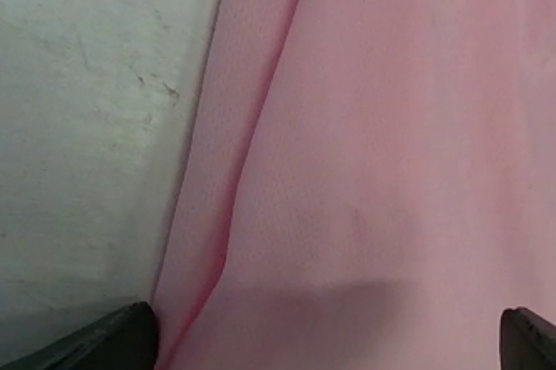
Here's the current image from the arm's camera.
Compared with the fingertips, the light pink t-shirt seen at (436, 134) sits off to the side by 2.9 centimeters to the right.
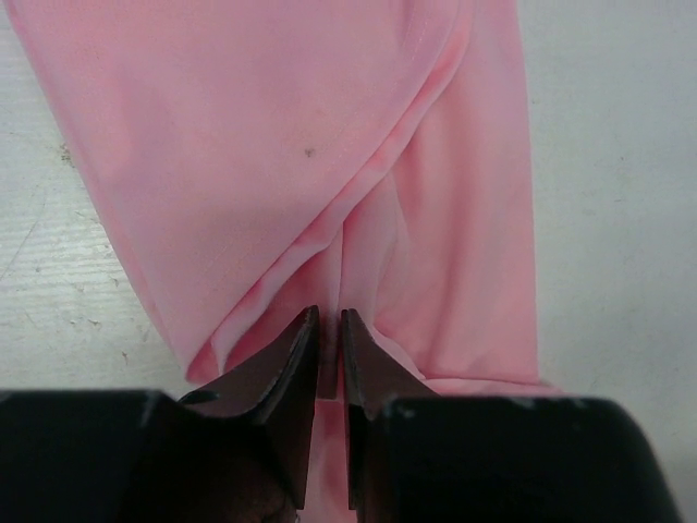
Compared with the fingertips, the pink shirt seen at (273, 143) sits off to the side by 2.5 centimeters to the left.
